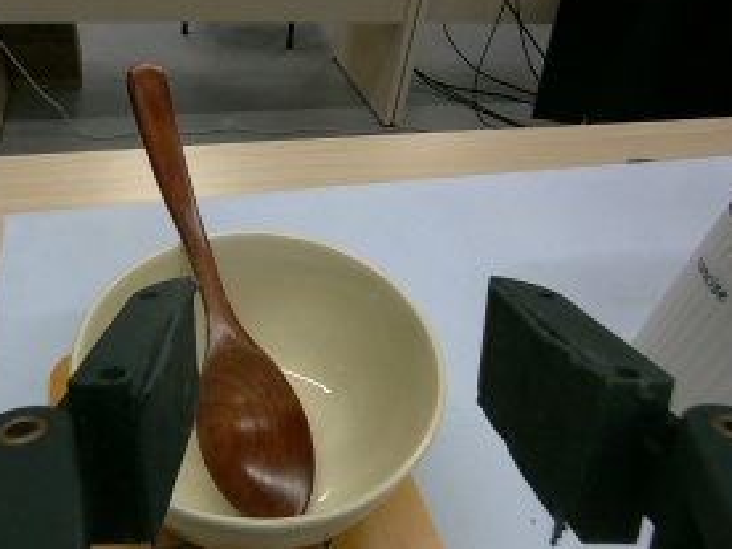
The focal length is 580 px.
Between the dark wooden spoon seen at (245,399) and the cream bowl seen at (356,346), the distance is 0.053 metres.
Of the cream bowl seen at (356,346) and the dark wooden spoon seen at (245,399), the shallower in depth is the dark wooden spoon.
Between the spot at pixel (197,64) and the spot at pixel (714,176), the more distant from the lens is the spot at pixel (197,64).
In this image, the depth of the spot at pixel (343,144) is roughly 0.469 metres.
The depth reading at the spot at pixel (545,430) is 0.085 metres.
